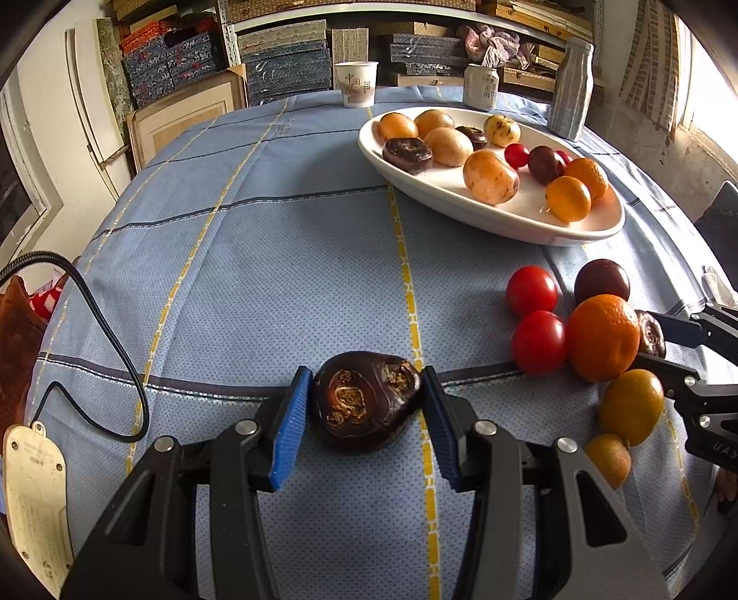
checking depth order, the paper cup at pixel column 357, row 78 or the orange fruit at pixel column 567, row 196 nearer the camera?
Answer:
The orange fruit.
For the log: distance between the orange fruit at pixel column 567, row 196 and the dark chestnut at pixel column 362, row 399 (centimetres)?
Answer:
20.0 cm.
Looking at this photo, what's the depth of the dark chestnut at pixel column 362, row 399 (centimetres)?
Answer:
10.1 cm.
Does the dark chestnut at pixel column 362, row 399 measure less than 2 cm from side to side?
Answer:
No.
